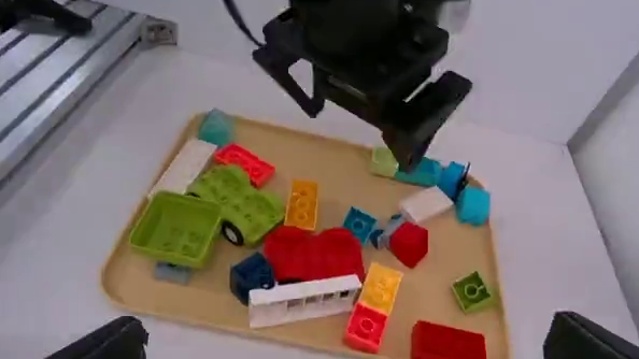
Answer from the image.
What lateral offset separates the green box at <175, 231> from the gripper's fingertips? [cm]
left: 16 cm
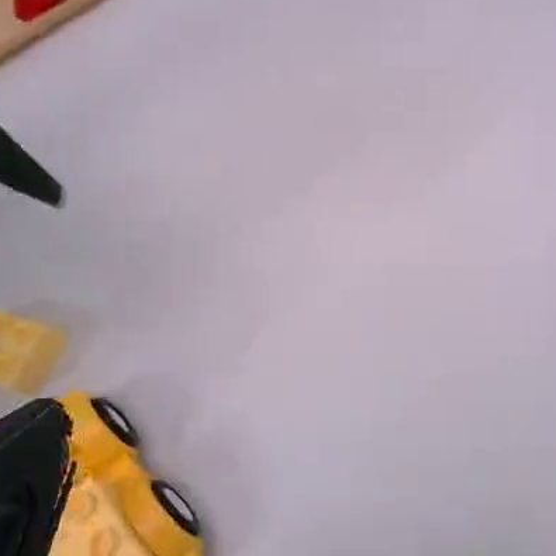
What lateral offset separates the yellow block at <13, 352> from the gripper's fingertips? [cm]
left: 15 cm
